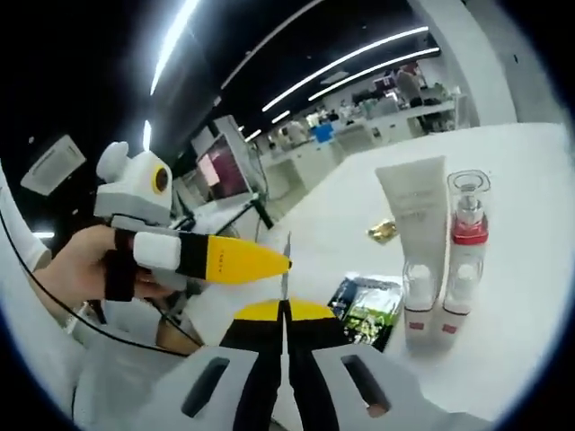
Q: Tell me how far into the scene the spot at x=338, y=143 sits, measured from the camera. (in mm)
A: 1963
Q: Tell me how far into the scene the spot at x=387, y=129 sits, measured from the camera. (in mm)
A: 1864
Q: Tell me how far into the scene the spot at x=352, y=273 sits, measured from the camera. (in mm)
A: 306
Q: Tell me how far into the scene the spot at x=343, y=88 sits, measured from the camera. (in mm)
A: 3976
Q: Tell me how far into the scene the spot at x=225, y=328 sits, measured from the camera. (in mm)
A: 326
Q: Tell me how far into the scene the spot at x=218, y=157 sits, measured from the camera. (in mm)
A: 653
